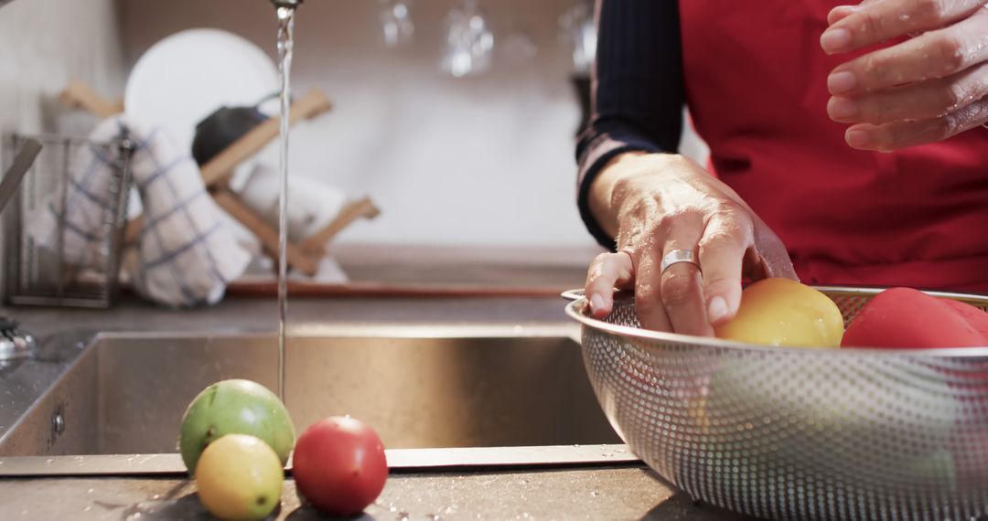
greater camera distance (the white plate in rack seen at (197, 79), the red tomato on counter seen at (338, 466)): the white plate in rack
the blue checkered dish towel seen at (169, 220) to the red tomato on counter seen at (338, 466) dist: 3 ft
